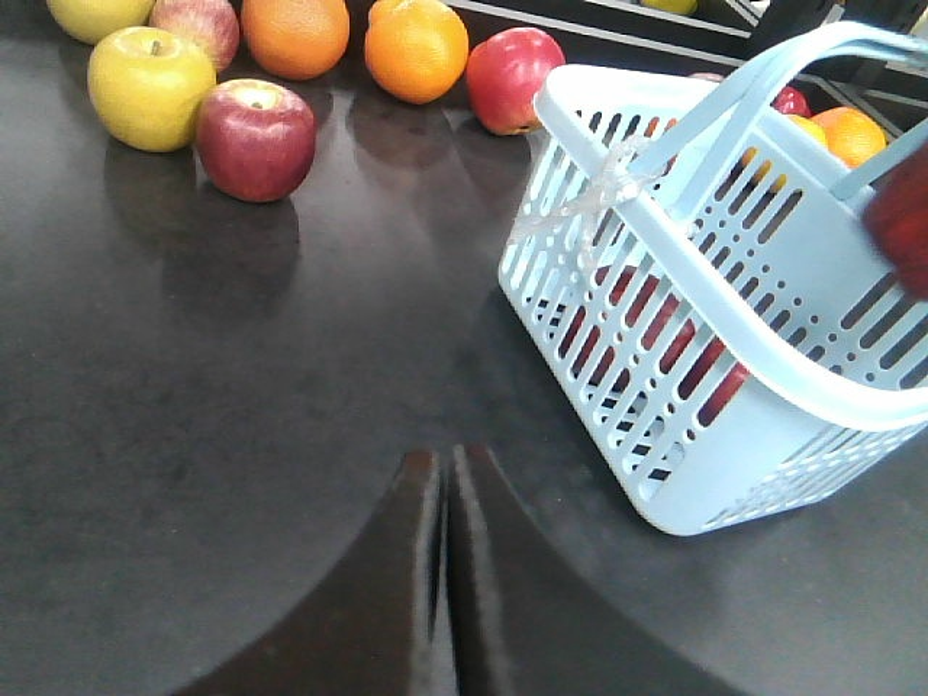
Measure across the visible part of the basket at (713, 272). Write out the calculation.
Actual size ≈ 23.1 cm
Edges: (713, 83), (713, 529)
Size in pixels = 529 − 83 = 446 px
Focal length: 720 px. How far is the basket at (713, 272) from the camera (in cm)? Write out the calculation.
Distance = focal length × actual size / size in pixels = 720 × 23.1 / 446 = 37.3 cm
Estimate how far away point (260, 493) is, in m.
0.346
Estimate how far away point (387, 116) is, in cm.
66.4
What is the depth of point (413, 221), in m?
0.556
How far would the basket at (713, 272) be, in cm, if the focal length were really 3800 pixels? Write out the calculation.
Distance = focal length × actual size / size in pixels = 3800 × 23.1 / 446 = 196.8 cm
